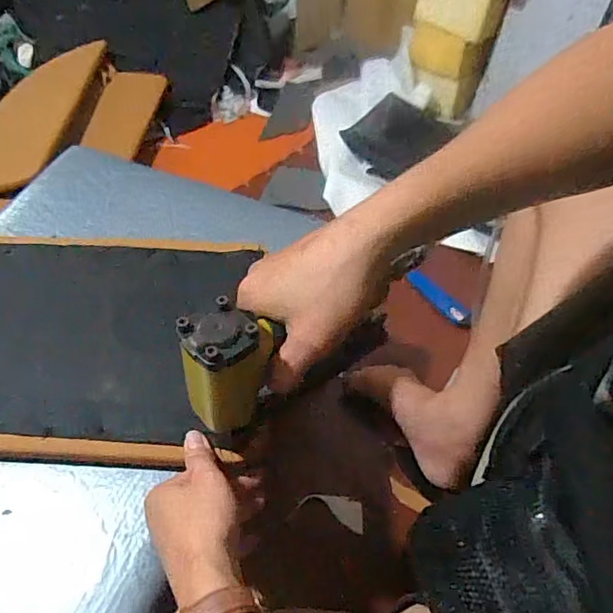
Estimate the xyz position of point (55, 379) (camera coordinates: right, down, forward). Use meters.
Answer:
(-0.225, 0.065, 0.450)

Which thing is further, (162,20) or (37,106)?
(162,20)

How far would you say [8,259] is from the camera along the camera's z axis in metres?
0.53

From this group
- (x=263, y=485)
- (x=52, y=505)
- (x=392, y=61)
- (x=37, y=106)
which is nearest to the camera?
(x=52, y=505)

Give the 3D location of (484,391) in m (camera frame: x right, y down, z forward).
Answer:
(0.204, 0.106, 0.671)

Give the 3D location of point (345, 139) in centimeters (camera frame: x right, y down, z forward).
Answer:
(6.2, -30.5, 111.5)

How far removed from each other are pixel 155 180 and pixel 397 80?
732 millimetres

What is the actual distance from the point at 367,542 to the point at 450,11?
96.0cm

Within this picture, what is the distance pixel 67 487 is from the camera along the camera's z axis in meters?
0.41

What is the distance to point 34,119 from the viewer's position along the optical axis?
3.622ft

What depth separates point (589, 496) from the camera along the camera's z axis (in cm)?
30.2

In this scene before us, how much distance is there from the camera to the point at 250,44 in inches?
50.62

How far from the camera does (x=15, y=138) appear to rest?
1079 mm

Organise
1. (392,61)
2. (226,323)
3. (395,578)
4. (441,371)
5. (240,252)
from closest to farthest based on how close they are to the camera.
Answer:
1. (226,323)
2. (240,252)
3. (395,578)
4. (441,371)
5. (392,61)

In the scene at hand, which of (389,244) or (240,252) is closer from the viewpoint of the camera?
(389,244)

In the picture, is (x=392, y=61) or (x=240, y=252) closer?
(x=240, y=252)

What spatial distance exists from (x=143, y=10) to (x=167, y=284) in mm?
1016

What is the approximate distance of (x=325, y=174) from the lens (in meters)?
1.09

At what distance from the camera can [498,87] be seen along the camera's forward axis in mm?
1185

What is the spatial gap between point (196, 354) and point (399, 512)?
0.48m

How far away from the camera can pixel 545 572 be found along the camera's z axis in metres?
0.29

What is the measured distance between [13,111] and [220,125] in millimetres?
426

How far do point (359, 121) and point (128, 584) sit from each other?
37.83 inches
